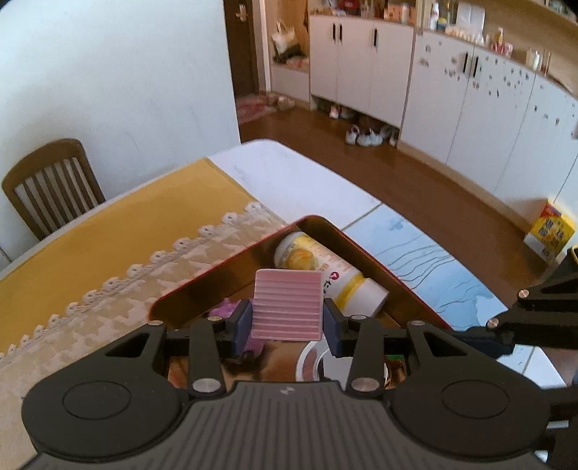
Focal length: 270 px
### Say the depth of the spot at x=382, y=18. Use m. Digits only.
1.469

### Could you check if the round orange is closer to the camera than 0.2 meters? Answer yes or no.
no round orange in view

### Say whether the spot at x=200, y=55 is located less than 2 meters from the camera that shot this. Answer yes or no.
yes

